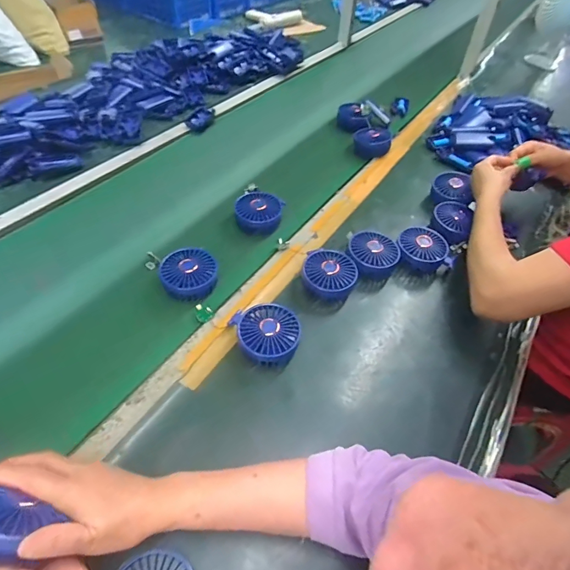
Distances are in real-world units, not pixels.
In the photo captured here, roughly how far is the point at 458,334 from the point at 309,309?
24.1cm

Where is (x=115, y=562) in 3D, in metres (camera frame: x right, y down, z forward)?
(-0.171, 0.280, 0.399)

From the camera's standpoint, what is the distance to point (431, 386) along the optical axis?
0.55 m

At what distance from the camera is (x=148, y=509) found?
1.155 feet

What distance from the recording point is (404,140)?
92.5 centimetres

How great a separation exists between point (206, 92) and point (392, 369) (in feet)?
2.86

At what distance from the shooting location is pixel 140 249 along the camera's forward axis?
0.71 metres

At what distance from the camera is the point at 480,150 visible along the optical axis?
0.88 m

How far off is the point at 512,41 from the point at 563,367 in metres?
1.36

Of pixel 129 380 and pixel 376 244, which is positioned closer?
pixel 129 380

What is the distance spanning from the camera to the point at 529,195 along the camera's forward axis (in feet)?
2.63

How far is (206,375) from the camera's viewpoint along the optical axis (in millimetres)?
528

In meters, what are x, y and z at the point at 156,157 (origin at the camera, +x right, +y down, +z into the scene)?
(-0.262, -0.259, 0.811)

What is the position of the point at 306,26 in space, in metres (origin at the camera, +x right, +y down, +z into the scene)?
(0.081, -0.946, 1.446)

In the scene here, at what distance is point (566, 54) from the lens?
49.66 inches

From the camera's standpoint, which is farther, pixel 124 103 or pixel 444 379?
pixel 124 103

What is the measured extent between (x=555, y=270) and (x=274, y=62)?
38.73 inches

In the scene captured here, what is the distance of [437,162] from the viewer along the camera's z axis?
0.90m

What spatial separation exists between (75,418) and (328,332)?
1.186 ft

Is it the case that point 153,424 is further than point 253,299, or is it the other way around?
point 253,299

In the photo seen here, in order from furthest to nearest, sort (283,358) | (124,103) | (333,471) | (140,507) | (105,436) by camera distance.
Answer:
1. (124,103)
2. (283,358)
3. (105,436)
4. (333,471)
5. (140,507)

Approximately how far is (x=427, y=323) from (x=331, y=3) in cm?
156.7

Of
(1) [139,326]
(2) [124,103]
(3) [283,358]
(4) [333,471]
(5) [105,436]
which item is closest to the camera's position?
(4) [333,471]
